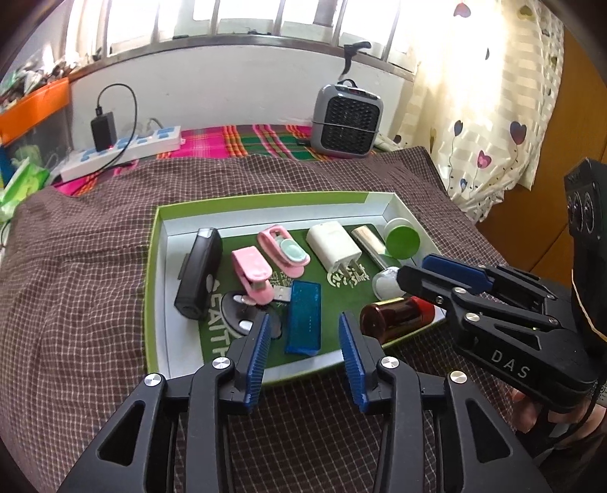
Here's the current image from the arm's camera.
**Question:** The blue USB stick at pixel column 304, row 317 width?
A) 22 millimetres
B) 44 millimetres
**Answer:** A

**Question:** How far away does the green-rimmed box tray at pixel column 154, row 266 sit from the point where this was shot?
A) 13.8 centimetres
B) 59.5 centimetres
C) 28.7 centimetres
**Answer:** A

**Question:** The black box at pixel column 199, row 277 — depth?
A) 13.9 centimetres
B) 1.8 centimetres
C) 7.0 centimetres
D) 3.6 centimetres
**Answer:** A

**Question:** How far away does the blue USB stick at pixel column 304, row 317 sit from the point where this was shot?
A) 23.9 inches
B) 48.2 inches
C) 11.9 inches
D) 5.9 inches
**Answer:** D

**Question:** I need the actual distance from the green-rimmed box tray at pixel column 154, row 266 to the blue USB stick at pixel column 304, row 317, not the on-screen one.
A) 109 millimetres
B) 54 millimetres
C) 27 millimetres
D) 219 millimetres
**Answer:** A

